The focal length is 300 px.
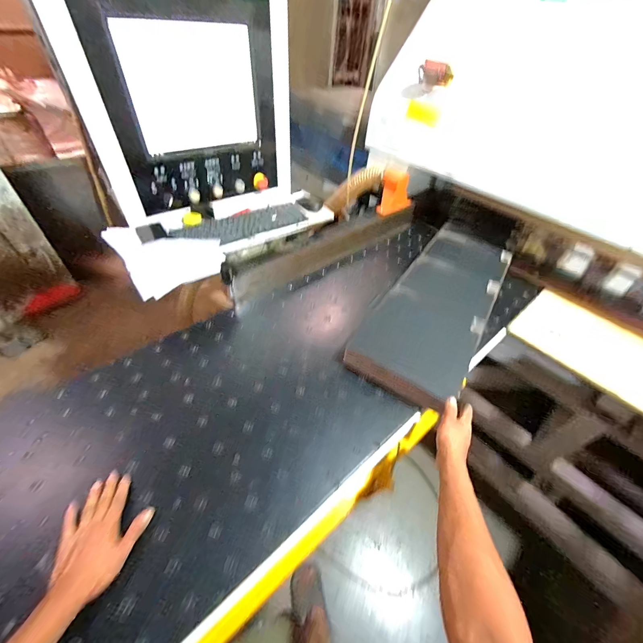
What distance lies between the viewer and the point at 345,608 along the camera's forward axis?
3.917ft

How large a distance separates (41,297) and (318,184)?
6.621 ft

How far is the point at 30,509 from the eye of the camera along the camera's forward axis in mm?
547

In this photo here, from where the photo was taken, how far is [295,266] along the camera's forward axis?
1036mm

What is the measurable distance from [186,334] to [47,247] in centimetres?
194.9

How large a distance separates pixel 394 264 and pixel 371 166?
0.46 m

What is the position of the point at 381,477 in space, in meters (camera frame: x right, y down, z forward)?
(0.152, 0.396, 0.755)

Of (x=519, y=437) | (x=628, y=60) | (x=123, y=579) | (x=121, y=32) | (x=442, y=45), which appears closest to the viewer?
(x=123, y=579)

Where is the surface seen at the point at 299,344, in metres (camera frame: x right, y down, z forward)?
(-0.061, 0.066, 0.842)

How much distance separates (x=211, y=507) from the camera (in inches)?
22.33

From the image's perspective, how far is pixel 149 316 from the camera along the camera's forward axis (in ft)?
6.92

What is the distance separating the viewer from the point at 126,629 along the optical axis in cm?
44.3

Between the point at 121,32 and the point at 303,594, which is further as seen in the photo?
the point at 303,594

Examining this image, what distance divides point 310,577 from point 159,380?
3.400ft

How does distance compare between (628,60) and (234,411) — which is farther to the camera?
(628,60)

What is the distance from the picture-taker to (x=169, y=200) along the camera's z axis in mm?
935

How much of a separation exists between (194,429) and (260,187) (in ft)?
2.76

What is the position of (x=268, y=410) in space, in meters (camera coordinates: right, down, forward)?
(-0.126, 0.211, 0.703)

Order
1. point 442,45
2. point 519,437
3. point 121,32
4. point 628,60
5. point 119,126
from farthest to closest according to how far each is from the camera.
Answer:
point 519,437, point 442,45, point 628,60, point 119,126, point 121,32

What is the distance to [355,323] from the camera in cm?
88.1

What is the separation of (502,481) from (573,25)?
175.2 cm

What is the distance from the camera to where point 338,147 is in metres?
1.71

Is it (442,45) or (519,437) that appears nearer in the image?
(442,45)
